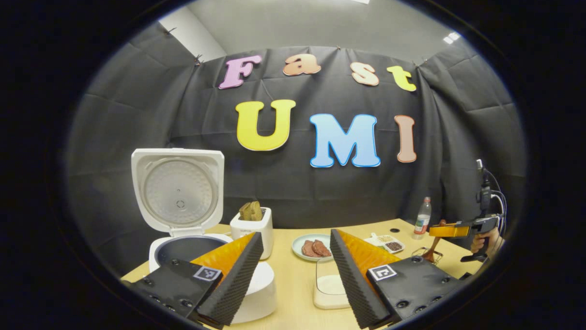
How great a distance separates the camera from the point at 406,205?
749 millimetres

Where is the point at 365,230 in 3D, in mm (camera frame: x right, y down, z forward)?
(394, 403, 707)

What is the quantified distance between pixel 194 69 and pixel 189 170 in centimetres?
125.5

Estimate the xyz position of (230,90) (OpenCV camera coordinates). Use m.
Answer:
(-0.415, -0.564, 0.861)

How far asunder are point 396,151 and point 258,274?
3.095ft

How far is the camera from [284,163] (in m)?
0.82

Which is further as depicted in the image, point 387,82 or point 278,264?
point 387,82

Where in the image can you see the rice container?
(330,285)

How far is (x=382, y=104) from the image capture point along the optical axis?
0.80 metres

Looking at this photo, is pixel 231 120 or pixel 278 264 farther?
pixel 231 120

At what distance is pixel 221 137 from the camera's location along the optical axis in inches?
32.93

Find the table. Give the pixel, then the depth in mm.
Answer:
[294, 280], 371 mm

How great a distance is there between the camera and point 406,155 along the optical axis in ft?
2.39

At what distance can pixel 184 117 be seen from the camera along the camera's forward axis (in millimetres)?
841

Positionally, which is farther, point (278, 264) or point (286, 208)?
point (286, 208)

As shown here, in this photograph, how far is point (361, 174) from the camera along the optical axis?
0.80 metres

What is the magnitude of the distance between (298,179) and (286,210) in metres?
0.21

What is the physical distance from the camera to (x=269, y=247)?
1.700ft

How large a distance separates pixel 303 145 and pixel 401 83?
2.859 ft
